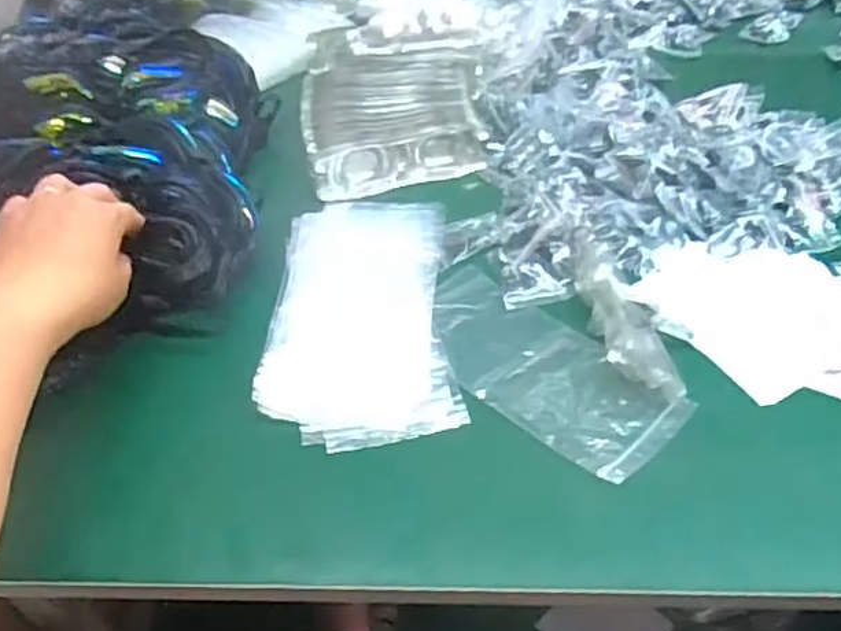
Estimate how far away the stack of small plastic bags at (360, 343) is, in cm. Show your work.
Endpoints: (356, 202), (356, 450)
Actual size ≈ 18.8 cm
Apparent size = 450 - 202 = 248 px
Focal length ≈ 770 px
Distance from the camera = focal length × actual size / apparent size = 770 × 18.8 / 248 = 58.4 cm
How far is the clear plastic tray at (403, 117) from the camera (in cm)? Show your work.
Endpoints: (299, 120), (479, 122)
Actual size ≈ 16.8 cm
Apparent size = √((479 - 299)² + (122 - 120)²) = 180 px
Distance from the camera = focal length × actual size / apparent size = 770 × 16.8 / 180 = 71.9 cm
